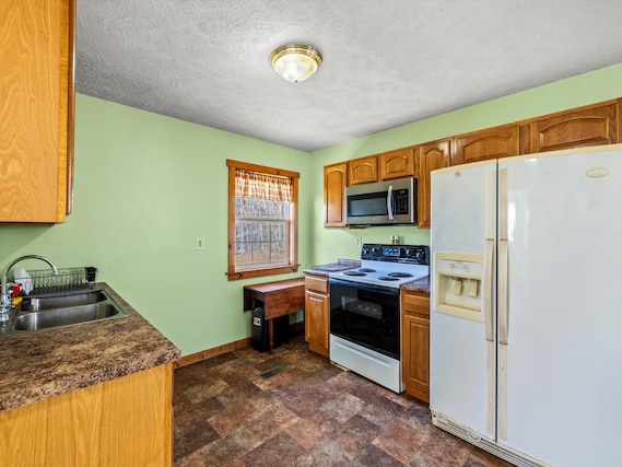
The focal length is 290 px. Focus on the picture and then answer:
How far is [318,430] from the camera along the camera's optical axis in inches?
79.1

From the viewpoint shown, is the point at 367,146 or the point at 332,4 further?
the point at 367,146

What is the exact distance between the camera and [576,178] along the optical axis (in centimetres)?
158

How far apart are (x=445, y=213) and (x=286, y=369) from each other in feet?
6.64

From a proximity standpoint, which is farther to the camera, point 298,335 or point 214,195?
point 298,335

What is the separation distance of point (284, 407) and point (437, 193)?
77.1 inches

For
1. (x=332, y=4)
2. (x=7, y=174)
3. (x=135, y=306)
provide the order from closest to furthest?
1. (x=7, y=174)
2. (x=332, y=4)
3. (x=135, y=306)

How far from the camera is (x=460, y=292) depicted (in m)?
2.00

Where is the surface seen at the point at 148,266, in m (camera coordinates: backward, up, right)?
(-2.69, -0.31, -1.54)

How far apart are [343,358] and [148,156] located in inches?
105

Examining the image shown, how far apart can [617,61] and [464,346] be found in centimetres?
208

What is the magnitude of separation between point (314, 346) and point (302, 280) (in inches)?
35.0

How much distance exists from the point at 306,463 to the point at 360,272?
1.70 meters

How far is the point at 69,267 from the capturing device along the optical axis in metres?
2.27

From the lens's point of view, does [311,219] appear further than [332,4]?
Yes

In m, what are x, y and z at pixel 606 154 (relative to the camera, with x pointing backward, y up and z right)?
(-1.52, 0.39, 1.45)

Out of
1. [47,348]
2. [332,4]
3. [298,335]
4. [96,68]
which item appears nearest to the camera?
[47,348]

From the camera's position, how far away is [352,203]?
324 centimetres

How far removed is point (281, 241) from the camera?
390 cm

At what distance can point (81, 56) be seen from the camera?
1.80 meters

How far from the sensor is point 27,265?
2.13m

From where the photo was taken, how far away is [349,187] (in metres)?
3.27

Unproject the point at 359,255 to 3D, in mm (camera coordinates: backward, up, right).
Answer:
(-3585, -266, 574)
